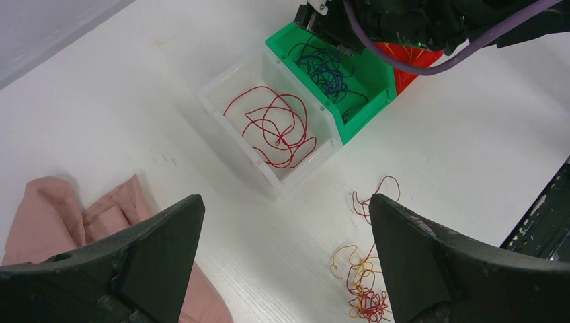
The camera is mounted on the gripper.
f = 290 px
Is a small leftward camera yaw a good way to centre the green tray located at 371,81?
no

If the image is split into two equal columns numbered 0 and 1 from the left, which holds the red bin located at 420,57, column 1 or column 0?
column 1

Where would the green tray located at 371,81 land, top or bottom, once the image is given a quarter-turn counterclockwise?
top

